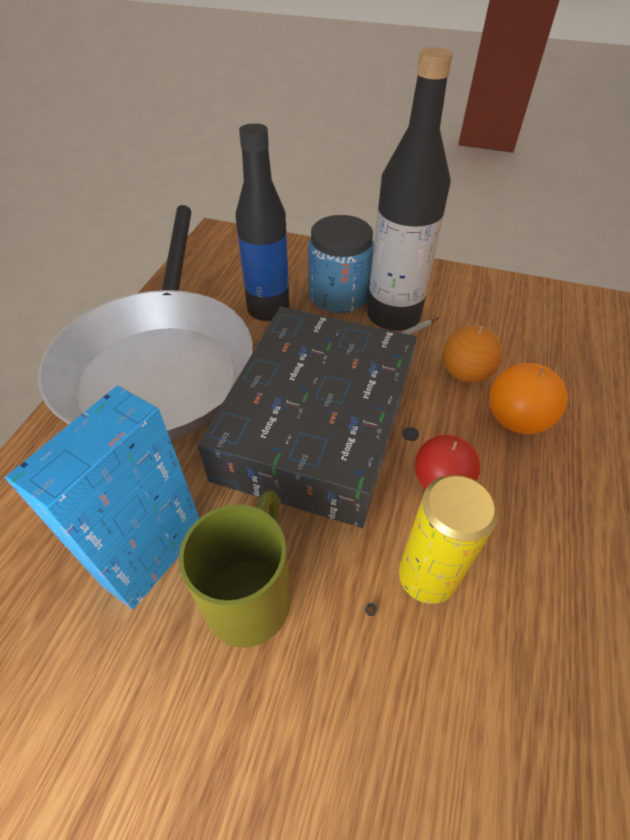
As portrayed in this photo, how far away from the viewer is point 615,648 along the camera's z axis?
1.360 ft

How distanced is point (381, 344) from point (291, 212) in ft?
5.625

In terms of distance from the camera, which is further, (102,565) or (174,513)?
(174,513)

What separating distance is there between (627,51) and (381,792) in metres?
4.776

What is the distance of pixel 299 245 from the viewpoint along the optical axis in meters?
0.795

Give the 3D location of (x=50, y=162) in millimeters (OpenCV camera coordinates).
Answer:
(-1255, -1220, 2346)

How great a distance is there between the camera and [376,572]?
455 millimetres

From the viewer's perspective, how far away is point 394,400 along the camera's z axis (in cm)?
49.9

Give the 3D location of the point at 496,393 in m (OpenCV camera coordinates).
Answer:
(0.196, -0.029, 0.532)

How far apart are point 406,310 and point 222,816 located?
544 millimetres

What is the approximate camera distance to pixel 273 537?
0.391m

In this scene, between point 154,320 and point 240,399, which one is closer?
point 240,399

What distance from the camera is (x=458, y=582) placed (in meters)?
0.405

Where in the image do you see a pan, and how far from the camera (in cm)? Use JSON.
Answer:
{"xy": [150, 350], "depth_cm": 63.3}

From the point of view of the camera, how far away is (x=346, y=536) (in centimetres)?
47.7

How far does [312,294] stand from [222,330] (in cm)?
13.8

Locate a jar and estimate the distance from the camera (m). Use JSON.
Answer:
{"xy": [340, 263], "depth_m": 0.621}

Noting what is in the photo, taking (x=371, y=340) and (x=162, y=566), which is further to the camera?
(x=371, y=340)

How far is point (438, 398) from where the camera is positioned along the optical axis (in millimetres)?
590
